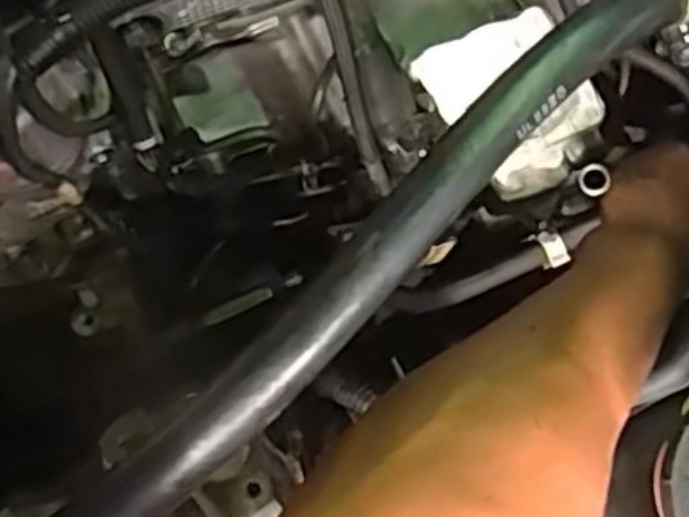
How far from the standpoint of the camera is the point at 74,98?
51.5 centimetres

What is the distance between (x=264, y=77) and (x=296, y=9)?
0.050 m

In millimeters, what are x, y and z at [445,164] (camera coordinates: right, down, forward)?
(32, -30, 295)

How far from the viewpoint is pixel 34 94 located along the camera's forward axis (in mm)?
455

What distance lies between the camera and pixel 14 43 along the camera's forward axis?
43.7cm

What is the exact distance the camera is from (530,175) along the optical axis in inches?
19.93

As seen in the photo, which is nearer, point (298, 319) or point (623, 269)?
point (298, 319)

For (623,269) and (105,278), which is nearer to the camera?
(623,269)

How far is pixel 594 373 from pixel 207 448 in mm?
169

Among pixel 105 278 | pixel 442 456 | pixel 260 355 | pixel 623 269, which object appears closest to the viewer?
pixel 260 355

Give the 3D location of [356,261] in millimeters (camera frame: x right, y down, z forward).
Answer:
(4, 1, 288)

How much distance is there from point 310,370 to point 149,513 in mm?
62

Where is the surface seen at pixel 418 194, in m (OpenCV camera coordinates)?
(0.023, -0.020, 0.292)

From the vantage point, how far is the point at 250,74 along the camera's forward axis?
570 millimetres

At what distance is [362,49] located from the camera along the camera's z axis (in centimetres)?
46.7

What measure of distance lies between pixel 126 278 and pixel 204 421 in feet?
1.208

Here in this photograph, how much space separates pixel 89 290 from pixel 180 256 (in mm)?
60

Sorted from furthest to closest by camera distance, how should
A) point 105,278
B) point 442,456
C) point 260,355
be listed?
1. point 105,278
2. point 442,456
3. point 260,355

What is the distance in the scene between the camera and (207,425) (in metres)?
0.284

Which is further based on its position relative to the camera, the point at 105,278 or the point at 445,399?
the point at 105,278

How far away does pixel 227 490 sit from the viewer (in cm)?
41.0

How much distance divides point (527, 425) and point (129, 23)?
331mm

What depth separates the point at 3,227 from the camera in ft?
1.921
